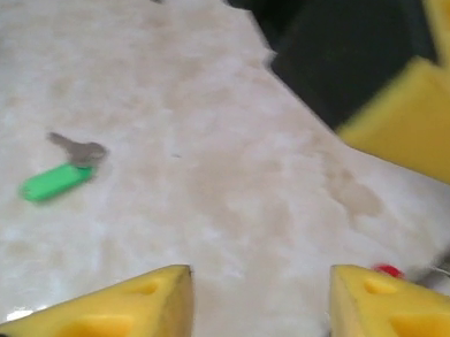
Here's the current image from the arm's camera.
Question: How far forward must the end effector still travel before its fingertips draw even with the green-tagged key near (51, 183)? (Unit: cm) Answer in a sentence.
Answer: The approach-axis offset between the TCP and the green-tagged key near (51, 183) is 18.5 centimeters.

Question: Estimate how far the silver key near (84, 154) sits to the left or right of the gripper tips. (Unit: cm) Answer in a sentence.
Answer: The left-right offset of the silver key near (84, 154) with respect to the end effector is 12.7 centimeters left.

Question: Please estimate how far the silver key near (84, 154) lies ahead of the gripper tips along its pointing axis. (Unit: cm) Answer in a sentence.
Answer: Looking down the gripper's axis, the fingertips are behind the silver key near (84, 154) by 21.4 centimeters.

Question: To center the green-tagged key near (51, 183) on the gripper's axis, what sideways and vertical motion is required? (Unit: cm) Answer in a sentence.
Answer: Aligning the claw with the green-tagged key near (51, 183) in gripper coordinates takes 14.0 centimeters left and 10.0 centimeters down.

